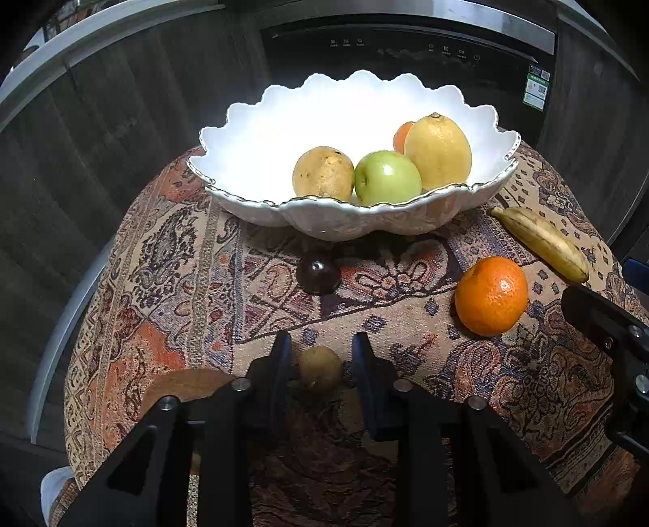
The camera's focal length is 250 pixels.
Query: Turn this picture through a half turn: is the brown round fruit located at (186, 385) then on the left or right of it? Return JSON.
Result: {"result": "right"}
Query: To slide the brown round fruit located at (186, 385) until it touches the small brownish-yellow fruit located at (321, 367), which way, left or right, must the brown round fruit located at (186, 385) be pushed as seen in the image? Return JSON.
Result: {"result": "right"}
